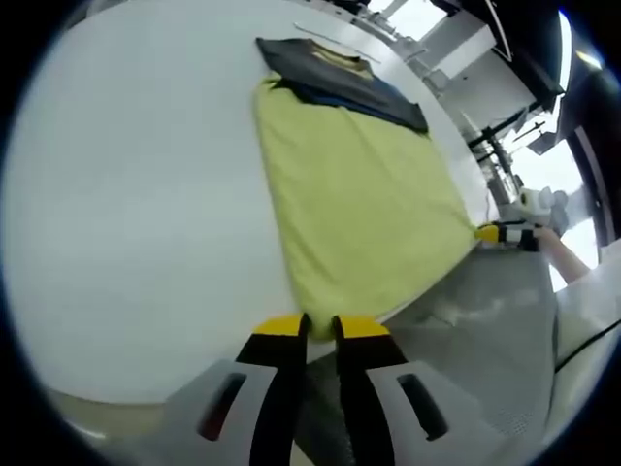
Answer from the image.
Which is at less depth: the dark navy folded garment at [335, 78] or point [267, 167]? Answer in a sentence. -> Between point [267, 167] and the dark navy folded garment at [335, 78], the nearer to the camera turns out to be point [267, 167].
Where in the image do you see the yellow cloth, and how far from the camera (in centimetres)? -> [359, 204], 18 cm
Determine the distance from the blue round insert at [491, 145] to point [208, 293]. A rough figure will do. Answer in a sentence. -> I can't tell, because I don't see any blue round insert.
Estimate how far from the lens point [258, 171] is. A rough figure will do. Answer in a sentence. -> The distance from the camera to point [258, 171] is 14 cm.
